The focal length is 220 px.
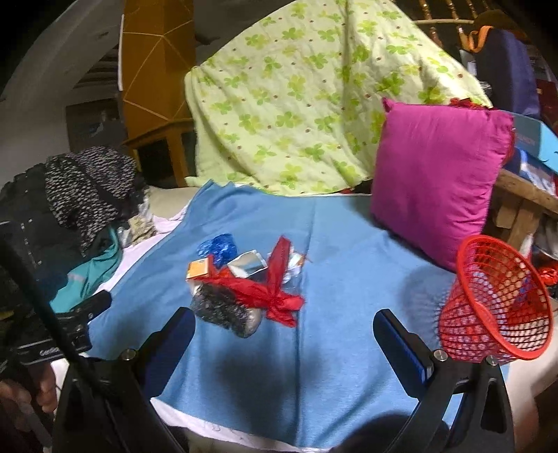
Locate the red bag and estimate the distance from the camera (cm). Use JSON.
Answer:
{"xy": [276, 293], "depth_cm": 31.9}

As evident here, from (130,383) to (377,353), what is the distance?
0.302 meters

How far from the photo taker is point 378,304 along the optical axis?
0.332 meters

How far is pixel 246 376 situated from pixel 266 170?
2.829 ft

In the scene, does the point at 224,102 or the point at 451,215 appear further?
the point at 224,102

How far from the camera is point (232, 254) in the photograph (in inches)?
19.36

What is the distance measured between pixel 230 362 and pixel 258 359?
44mm

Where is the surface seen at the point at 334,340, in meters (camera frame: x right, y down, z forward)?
(0.077, 0.139, 0.289)

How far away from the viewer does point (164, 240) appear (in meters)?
0.662

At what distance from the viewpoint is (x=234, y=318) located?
1.063 feet

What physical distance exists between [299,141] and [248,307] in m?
0.881

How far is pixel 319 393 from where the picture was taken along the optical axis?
226mm

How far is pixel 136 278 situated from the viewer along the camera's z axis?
0.490m

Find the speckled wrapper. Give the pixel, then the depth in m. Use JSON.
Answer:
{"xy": [227, 308], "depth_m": 0.332}

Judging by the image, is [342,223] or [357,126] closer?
[342,223]

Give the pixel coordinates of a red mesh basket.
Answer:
[495,300]

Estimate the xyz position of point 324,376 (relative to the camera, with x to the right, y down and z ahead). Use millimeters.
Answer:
(56, 175, 244)

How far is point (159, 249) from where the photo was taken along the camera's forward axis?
2.002ft

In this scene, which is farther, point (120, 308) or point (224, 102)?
point (224, 102)

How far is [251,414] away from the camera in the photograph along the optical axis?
0.210 meters
